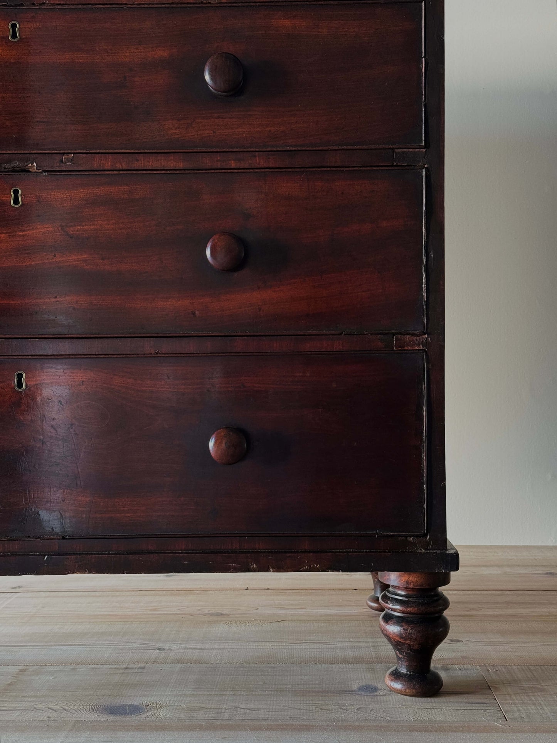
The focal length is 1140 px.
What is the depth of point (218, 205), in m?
1.450
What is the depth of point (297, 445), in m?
1.448
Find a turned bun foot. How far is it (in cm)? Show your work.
Location: (414, 629)
Edges: (414, 573), (414, 694)
Span in the image = 694 - 573 = 121 px
True span ≈ 15.5 cm
Distance = focal length × true span / span in the image = 1140 × 15.5 / 121 = 146.0 cm
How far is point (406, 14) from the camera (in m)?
1.445
